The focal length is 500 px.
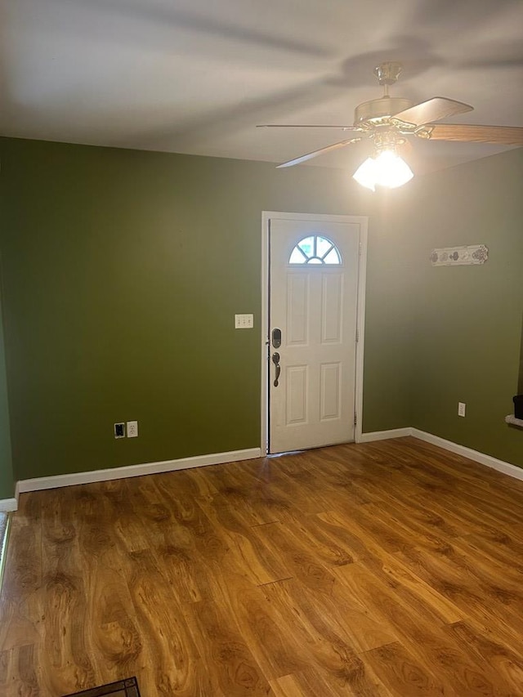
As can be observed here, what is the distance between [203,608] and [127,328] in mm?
2083

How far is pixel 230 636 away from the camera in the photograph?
213 centimetres

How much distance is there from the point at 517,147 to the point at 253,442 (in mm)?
3017

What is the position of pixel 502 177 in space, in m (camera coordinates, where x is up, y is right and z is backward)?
(1.29, 1.82, -3.75)

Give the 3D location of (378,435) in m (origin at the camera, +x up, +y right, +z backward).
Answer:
(-0.82, 1.11, -4.68)

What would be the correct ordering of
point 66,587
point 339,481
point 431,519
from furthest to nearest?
1. point 339,481
2. point 431,519
3. point 66,587

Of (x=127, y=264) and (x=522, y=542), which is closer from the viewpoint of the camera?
(x=522, y=542)

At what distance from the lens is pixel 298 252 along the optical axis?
13.7ft

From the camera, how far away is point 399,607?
230 cm

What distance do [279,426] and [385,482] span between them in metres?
1.02

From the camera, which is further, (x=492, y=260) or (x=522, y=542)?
(x=492, y=260)

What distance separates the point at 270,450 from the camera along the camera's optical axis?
429cm

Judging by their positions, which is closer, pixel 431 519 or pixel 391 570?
pixel 391 570

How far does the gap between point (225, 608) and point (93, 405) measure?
191 cm

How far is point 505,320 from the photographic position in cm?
379

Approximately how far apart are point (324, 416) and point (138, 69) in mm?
3134

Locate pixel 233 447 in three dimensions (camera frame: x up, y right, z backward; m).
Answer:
(-0.83, -0.24, -4.15)

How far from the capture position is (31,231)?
339 cm

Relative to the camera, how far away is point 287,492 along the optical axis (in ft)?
11.7

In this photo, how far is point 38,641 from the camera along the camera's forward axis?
2.10m

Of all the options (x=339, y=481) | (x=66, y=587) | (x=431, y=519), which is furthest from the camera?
(x=339, y=481)

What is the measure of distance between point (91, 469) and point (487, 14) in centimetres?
354

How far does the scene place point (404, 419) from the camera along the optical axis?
4789mm
